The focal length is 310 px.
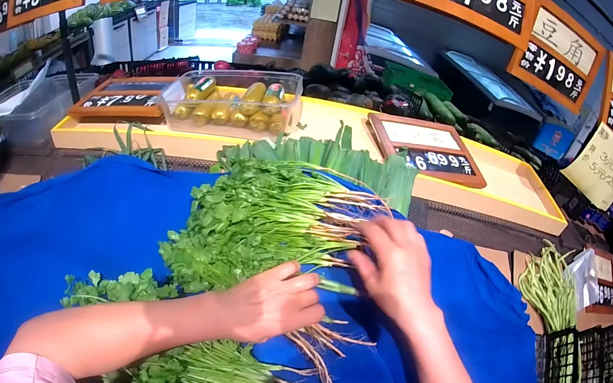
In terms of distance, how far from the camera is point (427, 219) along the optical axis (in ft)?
2.032

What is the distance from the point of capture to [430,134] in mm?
773

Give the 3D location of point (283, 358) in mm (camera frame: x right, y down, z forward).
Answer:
(-26, 213, 349)

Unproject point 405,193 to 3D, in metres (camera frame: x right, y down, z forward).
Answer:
(0.192, 0.001, 0.574)

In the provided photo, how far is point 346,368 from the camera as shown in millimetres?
340

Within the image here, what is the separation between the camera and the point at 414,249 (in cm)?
31.4

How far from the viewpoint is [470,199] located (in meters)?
0.639

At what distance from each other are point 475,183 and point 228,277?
1.997 ft

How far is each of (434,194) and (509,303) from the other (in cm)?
30.5

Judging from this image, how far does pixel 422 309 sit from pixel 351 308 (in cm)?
13.4

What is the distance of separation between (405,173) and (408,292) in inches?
13.06

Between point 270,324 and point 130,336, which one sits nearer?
point 130,336

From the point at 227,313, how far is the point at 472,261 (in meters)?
0.539

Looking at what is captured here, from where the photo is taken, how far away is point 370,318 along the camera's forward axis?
0.389m

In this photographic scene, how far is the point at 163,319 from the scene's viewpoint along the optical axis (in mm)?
251

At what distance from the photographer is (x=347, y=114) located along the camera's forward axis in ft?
2.683

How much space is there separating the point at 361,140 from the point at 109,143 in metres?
0.584

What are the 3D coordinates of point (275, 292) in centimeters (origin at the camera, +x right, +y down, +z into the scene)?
(-3.4, 11.1, 32.3)

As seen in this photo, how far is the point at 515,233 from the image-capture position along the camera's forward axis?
66.0 centimetres
